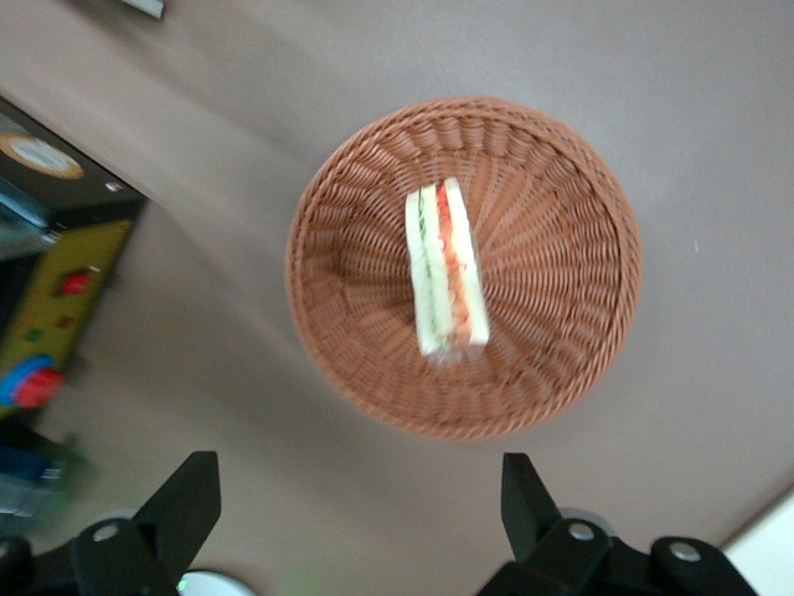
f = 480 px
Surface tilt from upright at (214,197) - 90 degrees
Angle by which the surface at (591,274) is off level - 60 degrees
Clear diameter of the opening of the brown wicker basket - 274 mm
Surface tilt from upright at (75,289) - 0 degrees
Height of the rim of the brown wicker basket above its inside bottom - 39 mm
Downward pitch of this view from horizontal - 72 degrees
